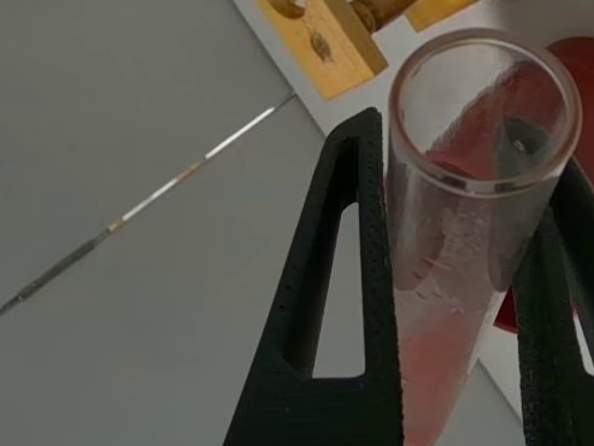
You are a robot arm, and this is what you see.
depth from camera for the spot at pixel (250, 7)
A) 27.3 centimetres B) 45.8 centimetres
B) 45.8 centimetres
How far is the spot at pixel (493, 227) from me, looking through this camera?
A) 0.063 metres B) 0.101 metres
B) 0.101 metres
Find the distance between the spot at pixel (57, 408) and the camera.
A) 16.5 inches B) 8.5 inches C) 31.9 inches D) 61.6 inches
A) 16.5 inches
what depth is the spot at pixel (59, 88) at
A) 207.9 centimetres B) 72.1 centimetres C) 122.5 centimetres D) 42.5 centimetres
D) 42.5 centimetres
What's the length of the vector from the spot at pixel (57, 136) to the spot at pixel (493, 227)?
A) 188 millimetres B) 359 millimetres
B) 359 millimetres
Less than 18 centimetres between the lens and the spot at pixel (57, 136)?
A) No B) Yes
A) No
